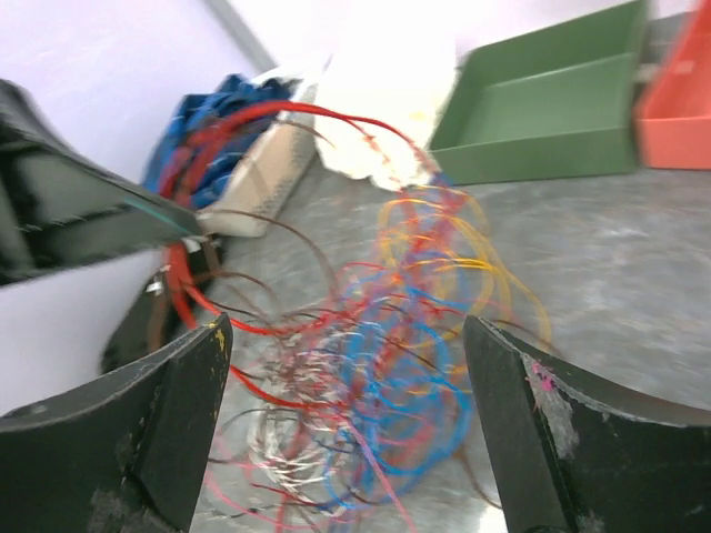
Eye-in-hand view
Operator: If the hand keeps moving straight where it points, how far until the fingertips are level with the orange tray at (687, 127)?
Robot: Approximately 8.4 inches
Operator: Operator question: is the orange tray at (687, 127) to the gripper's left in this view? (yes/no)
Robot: No
